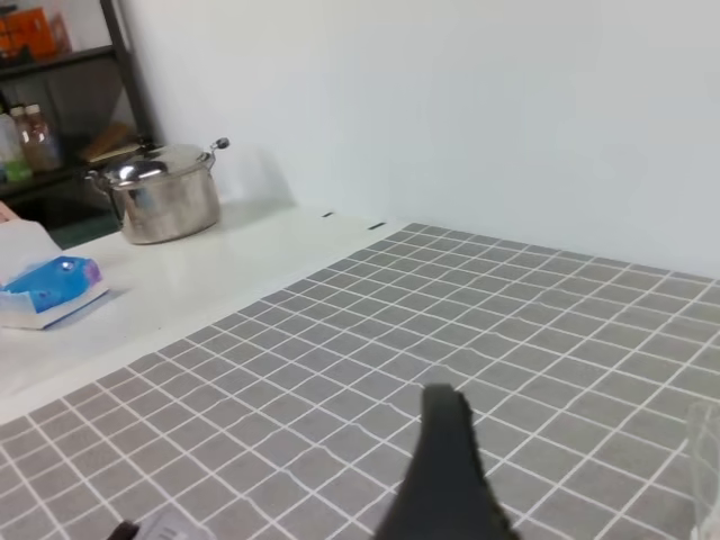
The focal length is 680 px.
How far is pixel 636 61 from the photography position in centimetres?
71.0

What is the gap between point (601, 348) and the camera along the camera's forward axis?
64.6 cm

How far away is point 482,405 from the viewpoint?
1.947 feet

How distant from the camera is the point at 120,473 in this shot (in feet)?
1.96

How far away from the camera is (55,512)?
0.56m

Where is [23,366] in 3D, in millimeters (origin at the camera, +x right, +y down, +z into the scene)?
(-395, 94, 840)

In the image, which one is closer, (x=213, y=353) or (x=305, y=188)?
(x=213, y=353)

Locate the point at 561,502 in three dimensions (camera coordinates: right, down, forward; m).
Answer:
(0.147, 0.146, 0.473)

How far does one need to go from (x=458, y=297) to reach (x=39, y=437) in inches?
18.46

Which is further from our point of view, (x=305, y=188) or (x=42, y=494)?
(x=305, y=188)

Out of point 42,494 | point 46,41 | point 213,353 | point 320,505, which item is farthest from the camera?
point 46,41

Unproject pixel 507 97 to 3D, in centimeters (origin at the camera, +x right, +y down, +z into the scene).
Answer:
(19.9, -23.8, 85.4)

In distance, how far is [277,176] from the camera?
4.467 feet

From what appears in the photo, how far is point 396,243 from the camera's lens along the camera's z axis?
39.65 inches

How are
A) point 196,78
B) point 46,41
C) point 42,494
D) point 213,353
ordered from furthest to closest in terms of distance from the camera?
1. point 46,41
2. point 196,78
3. point 213,353
4. point 42,494

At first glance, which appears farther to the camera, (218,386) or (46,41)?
(46,41)

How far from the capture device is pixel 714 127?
67.5cm

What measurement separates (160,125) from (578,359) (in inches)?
53.21

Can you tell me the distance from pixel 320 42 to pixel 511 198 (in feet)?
1.37

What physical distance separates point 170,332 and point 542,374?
0.47 metres

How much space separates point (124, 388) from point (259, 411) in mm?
180

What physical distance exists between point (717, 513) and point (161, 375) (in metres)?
0.56

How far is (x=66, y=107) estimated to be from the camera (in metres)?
2.02
